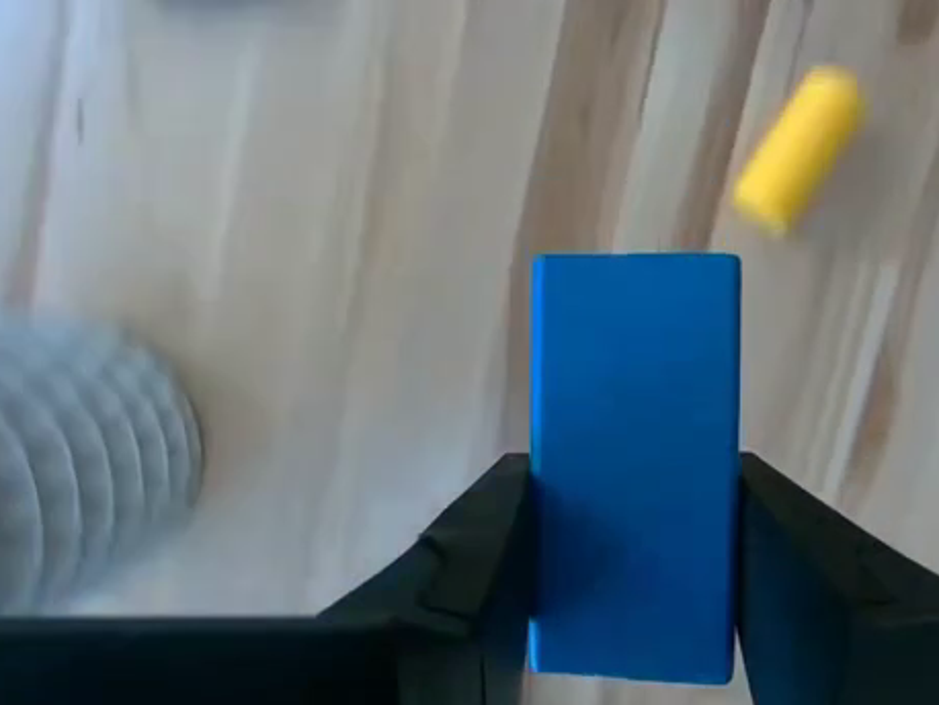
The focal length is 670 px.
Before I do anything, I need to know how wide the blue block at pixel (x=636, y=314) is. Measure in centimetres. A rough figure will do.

3 cm

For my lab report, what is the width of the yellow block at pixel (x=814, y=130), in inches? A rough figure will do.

1 in

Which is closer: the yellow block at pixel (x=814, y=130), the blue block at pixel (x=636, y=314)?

the blue block

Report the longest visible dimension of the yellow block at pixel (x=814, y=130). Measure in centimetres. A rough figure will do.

7 cm

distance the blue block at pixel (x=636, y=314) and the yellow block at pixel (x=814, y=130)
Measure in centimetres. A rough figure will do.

22 cm

